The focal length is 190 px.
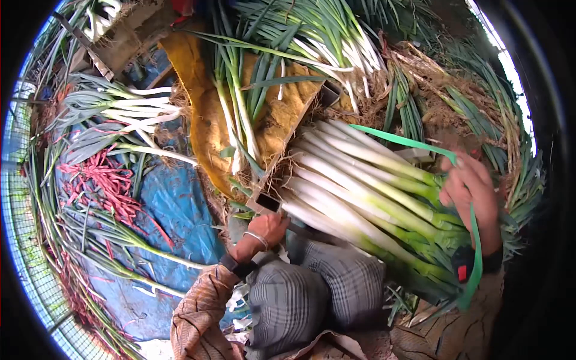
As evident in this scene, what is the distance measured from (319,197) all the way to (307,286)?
6.65 inches

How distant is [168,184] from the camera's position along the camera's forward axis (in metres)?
0.56

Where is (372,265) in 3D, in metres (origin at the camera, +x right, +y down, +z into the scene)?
(0.123, 0.125, 0.214)

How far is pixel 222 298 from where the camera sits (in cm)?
26.2

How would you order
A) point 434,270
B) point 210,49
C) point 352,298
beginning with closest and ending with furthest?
point 352,298
point 434,270
point 210,49

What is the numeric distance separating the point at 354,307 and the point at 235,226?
46.4 cm

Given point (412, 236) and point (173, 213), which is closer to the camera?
point (412, 236)

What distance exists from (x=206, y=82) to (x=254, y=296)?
71.1 cm

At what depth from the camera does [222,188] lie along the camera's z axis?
604 millimetres

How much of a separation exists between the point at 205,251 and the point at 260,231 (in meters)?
0.36

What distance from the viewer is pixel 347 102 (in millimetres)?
704

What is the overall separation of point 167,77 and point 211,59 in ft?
0.65

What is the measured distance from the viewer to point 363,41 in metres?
0.56

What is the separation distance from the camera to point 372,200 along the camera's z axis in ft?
1.03

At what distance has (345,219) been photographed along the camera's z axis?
336 millimetres

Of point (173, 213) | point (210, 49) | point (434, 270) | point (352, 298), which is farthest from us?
point (210, 49)

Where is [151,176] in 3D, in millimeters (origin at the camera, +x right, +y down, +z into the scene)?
(-482, 4, 547)

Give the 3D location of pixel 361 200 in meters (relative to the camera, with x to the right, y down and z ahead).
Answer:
(0.142, 0.046, 0.319)

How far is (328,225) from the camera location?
35.4cm

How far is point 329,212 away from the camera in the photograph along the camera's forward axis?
1.118ft

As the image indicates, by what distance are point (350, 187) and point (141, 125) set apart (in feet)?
2.32

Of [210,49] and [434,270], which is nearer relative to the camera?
[434,270]

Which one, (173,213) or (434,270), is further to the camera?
(173,213)
